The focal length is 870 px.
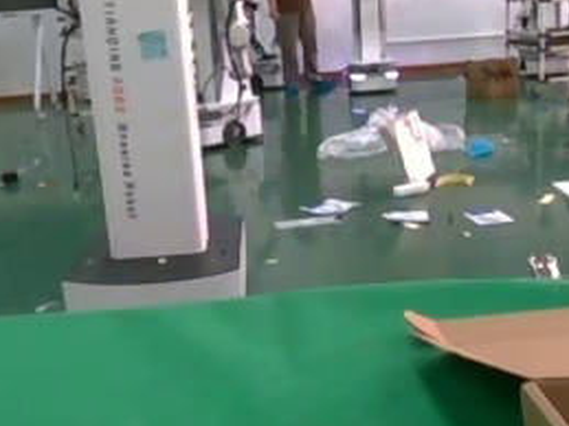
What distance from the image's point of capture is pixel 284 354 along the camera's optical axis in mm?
693

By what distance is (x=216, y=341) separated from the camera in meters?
0.73

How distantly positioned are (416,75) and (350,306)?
5757mm

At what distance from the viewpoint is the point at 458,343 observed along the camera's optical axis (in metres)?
0.65

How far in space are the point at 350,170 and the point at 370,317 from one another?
351.7 centimetres

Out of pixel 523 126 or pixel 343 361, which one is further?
pixel 523 126

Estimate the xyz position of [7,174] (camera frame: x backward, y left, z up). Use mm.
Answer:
(-4769, 1535, 209)

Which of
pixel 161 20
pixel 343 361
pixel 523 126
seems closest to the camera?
pixel 343 361

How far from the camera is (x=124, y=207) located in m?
2.33

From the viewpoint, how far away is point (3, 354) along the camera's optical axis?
72.2cm

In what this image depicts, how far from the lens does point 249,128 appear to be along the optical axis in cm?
501.6

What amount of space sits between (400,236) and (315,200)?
0.58 m

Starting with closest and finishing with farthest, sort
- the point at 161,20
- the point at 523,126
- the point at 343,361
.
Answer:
the point at 343,361, the point at 161,20, the point at 523,126

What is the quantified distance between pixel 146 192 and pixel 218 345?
163.1 cm

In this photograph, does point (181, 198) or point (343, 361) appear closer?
point (343, 361)

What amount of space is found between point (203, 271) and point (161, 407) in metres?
1.62

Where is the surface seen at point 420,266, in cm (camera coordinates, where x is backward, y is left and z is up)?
(-303.9, -47.6, -19.3)

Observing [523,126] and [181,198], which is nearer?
[181,198]

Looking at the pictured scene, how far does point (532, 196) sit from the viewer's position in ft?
12.17

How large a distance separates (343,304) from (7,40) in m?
6.03

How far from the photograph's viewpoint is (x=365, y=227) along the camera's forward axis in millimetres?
3476

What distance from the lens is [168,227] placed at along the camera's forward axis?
2344mm

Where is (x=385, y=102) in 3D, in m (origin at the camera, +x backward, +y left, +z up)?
(-5.700, -0.652, 0.708)
